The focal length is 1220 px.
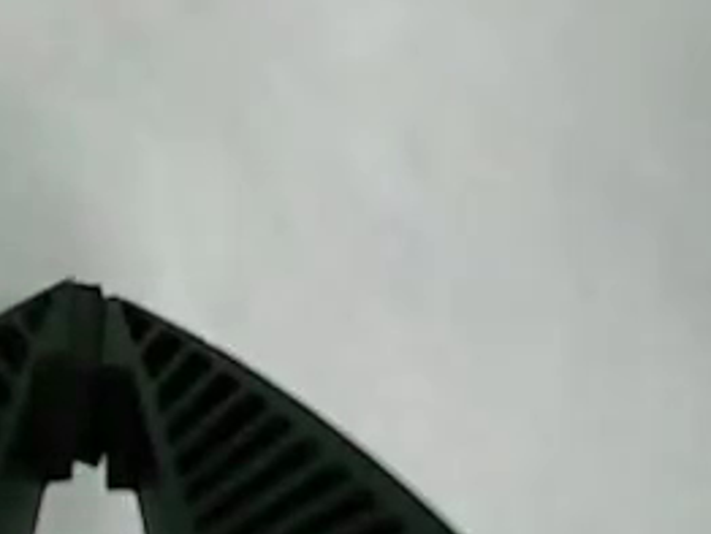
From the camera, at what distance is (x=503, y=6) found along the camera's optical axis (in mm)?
126

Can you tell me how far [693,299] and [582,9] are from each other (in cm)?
3.2

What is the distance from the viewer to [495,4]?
0.13 m

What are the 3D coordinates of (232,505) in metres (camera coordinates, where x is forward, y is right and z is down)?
(0.099, -0.010, 0.019)

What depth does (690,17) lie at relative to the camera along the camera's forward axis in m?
0.13

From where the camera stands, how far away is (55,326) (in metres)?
0.12

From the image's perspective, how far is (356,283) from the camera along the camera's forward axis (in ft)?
0.43

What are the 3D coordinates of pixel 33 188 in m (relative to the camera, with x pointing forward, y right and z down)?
(0.127, -0.034, -0.008)

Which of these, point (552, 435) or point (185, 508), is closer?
point (185, 508)

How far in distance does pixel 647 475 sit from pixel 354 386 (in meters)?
0.03

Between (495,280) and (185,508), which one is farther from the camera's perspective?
(495,280)

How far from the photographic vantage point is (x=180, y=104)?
0.13m

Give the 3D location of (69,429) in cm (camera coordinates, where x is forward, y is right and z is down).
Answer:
(11.5, -2.7, 1.5)

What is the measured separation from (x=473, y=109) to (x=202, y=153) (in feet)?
0.09

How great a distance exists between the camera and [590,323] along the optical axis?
5.32 inches

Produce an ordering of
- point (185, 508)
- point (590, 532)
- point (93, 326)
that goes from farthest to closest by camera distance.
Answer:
1. point (590, 532)
2. point (93, 326)
3. point (185, 508)

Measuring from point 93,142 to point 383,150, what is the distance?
0.03 m

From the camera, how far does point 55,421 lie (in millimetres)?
113

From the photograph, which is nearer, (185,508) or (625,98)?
(185,508)

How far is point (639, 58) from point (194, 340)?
0.175ft

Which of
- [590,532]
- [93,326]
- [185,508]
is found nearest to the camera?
[185,508]

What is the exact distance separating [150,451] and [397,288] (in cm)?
3.8

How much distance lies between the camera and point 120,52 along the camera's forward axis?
12.4cm
